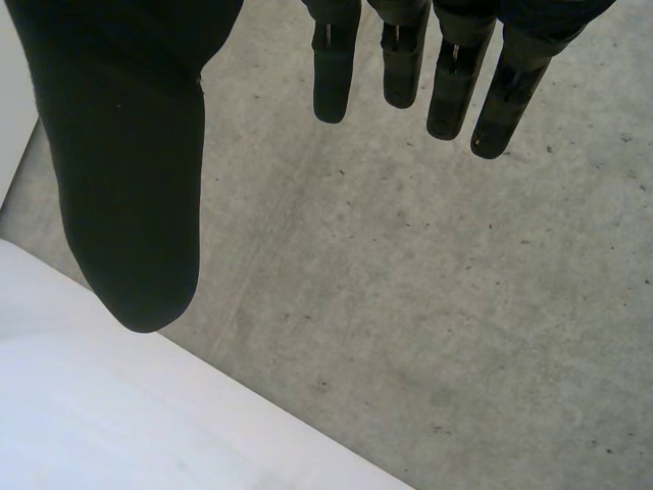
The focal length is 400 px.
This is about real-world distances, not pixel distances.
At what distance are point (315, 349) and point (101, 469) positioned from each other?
365mm

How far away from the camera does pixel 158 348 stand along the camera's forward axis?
719 mm

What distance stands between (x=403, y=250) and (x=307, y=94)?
0.33 meters

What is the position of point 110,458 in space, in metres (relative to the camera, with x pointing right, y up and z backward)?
(-0.236, -0.242, -0.444)

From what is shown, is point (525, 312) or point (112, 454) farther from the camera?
point (525, 312)

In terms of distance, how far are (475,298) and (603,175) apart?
272 millimetres

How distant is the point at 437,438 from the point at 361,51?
0.67 m

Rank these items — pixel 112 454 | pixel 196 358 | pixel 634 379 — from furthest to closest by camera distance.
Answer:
pixel 196 358 > pixel 634 379 > pixel 112 454

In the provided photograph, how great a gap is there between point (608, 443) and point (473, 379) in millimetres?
211

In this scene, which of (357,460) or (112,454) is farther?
(357,460)

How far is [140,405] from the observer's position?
0.55m

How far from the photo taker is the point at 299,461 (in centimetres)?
58.9

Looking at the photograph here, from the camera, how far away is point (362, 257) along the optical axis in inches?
27.39

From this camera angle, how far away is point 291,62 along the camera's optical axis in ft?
2.41

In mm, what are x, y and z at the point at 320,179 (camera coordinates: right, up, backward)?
(-4, 111, -716)

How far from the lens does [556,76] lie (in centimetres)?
63.6

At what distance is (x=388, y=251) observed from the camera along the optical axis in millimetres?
687

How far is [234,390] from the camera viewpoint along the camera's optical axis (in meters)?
0.70

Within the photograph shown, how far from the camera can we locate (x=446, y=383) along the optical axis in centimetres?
66.0

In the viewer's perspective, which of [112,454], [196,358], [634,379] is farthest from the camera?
[196,358]

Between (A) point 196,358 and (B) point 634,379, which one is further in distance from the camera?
(A) point 196,358

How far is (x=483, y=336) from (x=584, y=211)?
25.0 centimetres

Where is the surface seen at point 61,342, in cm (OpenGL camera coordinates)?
(-40.1, -15.5, -61.2)
